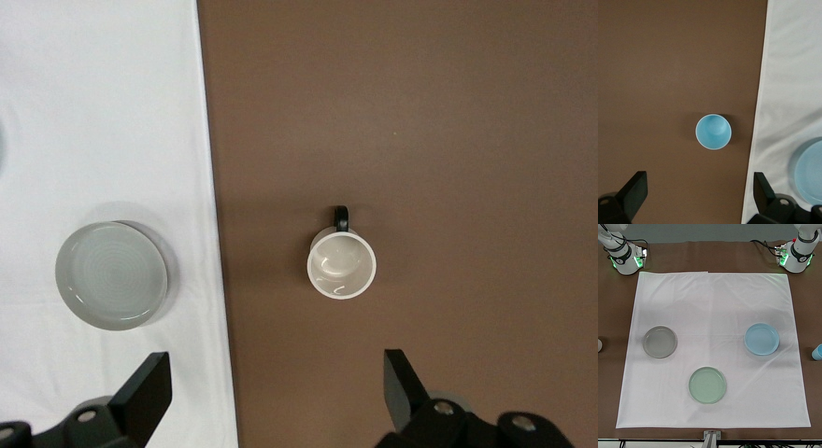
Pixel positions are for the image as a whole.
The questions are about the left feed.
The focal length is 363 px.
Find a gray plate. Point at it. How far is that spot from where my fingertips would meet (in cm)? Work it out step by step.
Where the fingertips would meet: pixel (277, 357), depth: about 16.4 cm
Gray plate: pixel (111, 275), depth: about 59.6 cm
Forward = object depth - fingertip depth = 59.6 - 16.4 = 43.2 cm
Right of the fingertips: about -30.4 cm
Down from the fingertips: about 2.2 cm
Straight-line distance = sqrt(forward^2 + right^2 + down^2) = sqrt(43.2^2 + (-30.4)^2 + 2.2^2) = 52.9 cm
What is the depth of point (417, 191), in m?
0.56
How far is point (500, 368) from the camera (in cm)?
59.8
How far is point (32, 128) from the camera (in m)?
0.56
